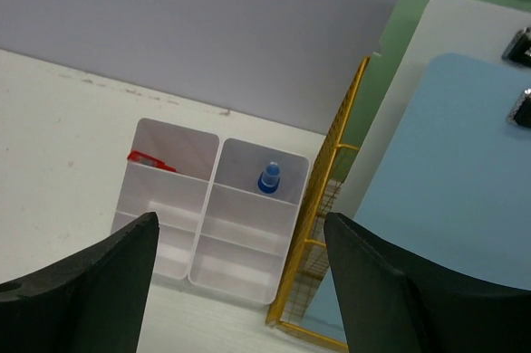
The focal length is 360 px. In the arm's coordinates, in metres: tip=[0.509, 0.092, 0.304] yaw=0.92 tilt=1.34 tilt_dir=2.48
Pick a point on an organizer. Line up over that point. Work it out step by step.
Organizer: at (207, 246)
Going straight down, the gripper lands at: (232, 313)
Offset right in the picture ~ -0.028 m
Offset up in the picture ~ 0.064 m
Picture right, in the arm's axes = (cos(yaw), sin(yaw)) = (cos(0.92), sin(0.92)) = (0.606, 0.796)
Picture up, in the arm's axes = (-sin(yaw), cos(yaw)) = (-0.796, 0.606)
Move = offset right * picture right + offset up * picture up = -0.028 * (0.606, 0.796) + 0.064 * (-0.796, 0.606) = (-0.068, 0.016) m
Goal = tip + move = (0.509, 0.092) + (-0.068, 0.016) = (0.441, 0.108) m
Distance to move = sqrt((-0.068)**2 + 0.016**2) = 0.070 m
Already lined up (within 0.02 m)? 0.070 >= 0.02, so no
